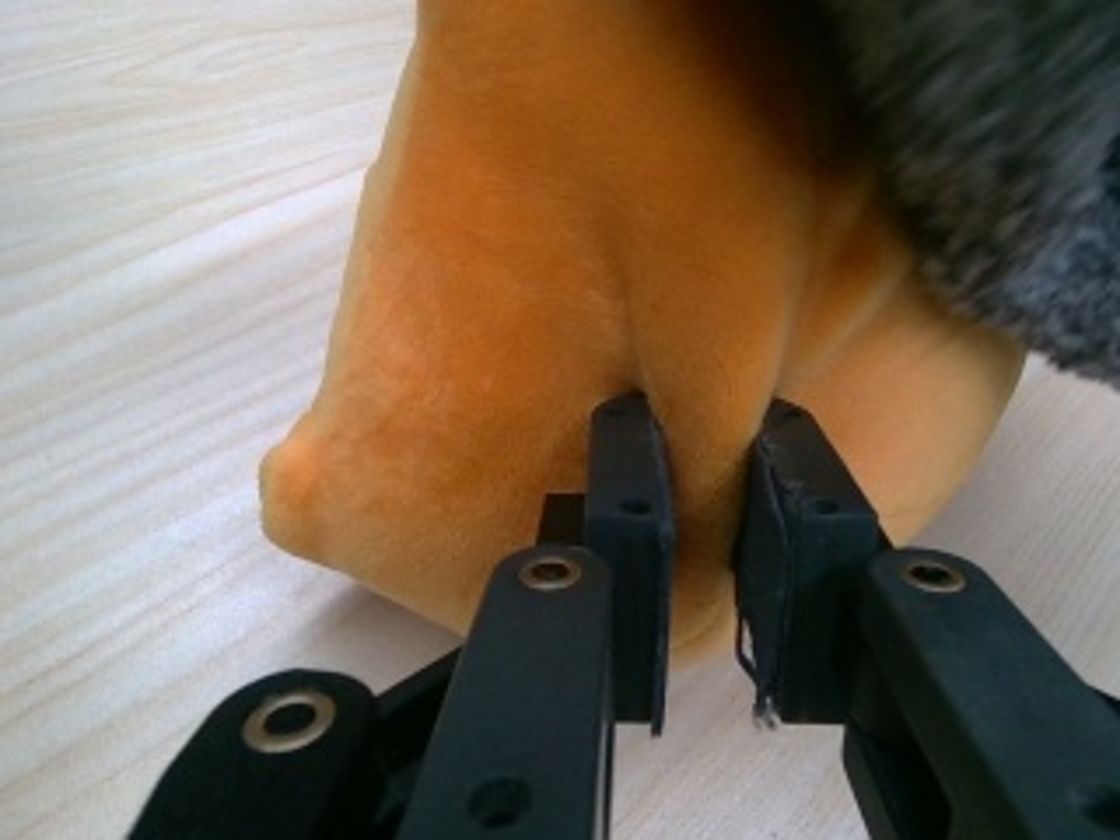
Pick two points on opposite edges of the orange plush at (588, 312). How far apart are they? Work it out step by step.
True size ≈ 10.6 cm
Opposite edges: (358, 233), (980, 447)
Size in the image = √((980 - 358)² + (447 - 233)²) = 658 px
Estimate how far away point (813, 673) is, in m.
0.079
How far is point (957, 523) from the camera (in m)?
0.207
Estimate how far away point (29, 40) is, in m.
0.227
